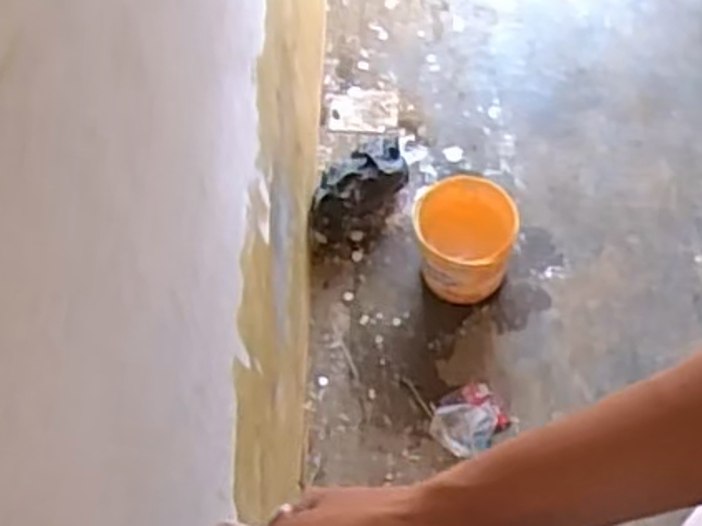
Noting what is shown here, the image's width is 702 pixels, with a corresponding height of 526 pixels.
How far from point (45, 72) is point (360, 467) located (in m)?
1.00

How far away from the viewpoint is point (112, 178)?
2.071 feet

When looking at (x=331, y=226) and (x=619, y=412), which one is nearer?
(x=619, y=412)

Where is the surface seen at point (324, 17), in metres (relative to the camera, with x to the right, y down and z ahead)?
(-0.045, -0.437, 1.776)

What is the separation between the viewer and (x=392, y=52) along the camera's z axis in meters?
1.76

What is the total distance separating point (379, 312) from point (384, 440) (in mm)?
211

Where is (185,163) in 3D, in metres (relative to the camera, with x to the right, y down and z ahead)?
(-0.132, -0.081, 0.824)

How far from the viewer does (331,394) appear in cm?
152.0

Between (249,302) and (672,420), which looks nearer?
(672,420)

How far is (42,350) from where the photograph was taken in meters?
0.54

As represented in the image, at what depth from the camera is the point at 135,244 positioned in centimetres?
67.1

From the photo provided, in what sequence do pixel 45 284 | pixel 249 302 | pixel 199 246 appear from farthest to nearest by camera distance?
pixel 249 302
pixel 199 246
pixel 45 284

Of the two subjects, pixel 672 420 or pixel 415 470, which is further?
pixel 415 470

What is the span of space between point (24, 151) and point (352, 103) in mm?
1253

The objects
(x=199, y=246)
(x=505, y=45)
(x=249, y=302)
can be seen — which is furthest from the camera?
(x=505, y=45)

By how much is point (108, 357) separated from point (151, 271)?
0.293 feet

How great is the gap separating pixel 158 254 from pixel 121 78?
0.13m

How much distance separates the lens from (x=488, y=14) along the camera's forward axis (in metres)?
1.78

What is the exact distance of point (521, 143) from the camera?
169.0 cm

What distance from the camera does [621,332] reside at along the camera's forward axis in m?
1.53

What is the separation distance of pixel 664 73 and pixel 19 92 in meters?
1.47

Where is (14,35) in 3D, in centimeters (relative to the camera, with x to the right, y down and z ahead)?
(-15.8, -10.8, 49.1)

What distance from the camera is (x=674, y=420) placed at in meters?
0.46
